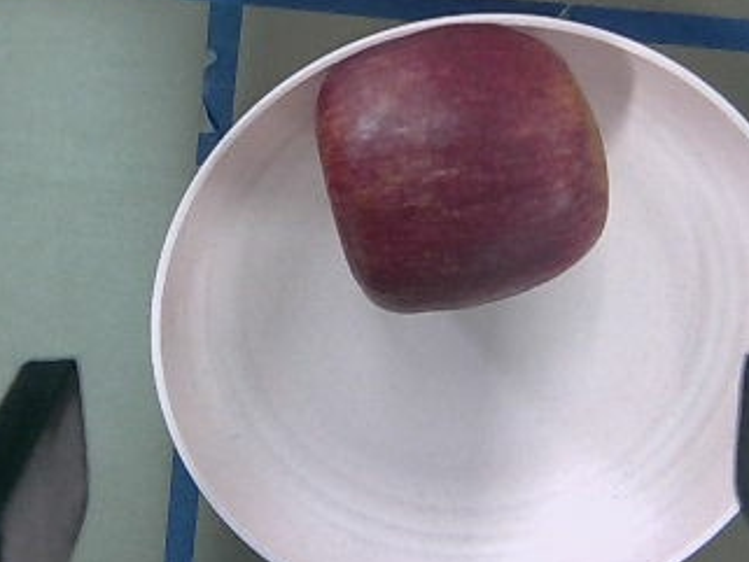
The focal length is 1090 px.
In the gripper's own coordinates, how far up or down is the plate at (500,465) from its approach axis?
Down: 4.5 inches
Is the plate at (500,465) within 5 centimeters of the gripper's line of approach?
No
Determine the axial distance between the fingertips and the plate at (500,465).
7.2 inches
